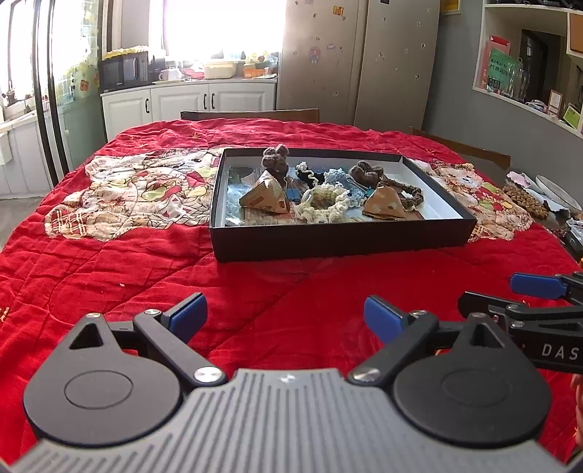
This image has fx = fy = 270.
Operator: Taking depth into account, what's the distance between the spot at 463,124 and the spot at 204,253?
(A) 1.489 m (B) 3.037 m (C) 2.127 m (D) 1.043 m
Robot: (A) 1.489 m
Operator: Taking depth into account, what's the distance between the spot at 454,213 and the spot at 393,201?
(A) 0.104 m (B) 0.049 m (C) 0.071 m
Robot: (A) 0.104 m
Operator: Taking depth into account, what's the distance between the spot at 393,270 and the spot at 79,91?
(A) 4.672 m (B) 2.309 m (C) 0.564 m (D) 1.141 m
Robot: (B) 2.309 m
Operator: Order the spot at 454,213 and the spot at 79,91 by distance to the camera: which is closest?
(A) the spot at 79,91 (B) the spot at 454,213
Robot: (B) the spot at 454,213
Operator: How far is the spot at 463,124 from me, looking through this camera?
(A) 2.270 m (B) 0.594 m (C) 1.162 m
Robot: (C) 1.162 m
